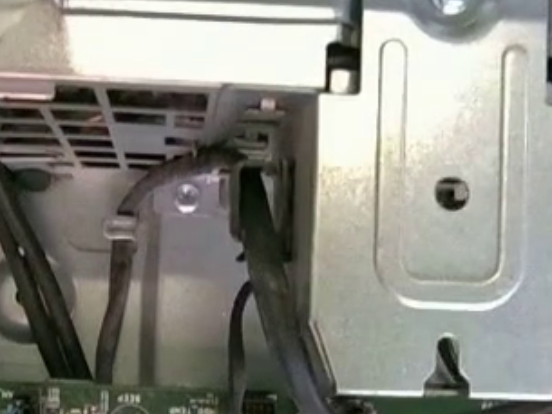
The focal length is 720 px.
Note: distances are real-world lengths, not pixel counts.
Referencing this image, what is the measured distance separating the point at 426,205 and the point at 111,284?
0.12 metres

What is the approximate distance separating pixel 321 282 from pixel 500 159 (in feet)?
0.13

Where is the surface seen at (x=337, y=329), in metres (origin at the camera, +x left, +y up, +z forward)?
(-0.011, -0.021, 0.126)

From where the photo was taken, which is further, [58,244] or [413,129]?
[58,244]

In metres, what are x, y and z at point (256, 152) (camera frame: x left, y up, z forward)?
(0.005, 0.012, 0.166)

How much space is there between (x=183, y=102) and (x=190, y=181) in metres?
0.08

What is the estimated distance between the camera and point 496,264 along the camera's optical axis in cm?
13.1

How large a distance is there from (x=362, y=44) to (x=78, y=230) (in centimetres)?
11.9

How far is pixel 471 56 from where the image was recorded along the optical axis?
136mm

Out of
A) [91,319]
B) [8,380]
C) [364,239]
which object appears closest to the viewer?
[364,239]

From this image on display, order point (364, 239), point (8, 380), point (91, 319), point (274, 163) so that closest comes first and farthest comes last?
point (364, 239) < point (274, 163) < point (8, 380) < point (91, 319)

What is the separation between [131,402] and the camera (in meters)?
0.20

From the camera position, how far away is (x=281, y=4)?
133 mm

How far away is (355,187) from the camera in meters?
0.13

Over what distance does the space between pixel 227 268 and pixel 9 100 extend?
9.6 centimetres

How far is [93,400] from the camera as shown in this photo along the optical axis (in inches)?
7.69

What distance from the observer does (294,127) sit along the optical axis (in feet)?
0.47

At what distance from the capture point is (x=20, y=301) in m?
0.21

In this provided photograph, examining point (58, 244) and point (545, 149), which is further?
point (58, 244)

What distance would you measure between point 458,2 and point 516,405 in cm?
12.0

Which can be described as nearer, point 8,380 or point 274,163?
point 274,163

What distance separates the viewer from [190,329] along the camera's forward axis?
0.708ft

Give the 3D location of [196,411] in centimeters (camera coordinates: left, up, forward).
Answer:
(2.3, -5.8, 19.9)
